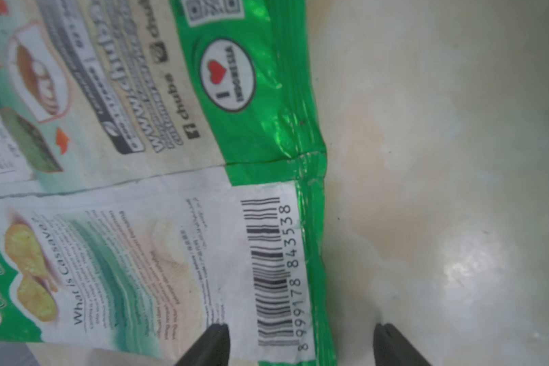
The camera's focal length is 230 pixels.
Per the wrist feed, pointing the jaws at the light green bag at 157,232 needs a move up.
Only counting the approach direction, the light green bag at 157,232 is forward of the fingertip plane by 2.9 cm.
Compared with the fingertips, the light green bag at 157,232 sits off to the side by 6.6 cm to the left.
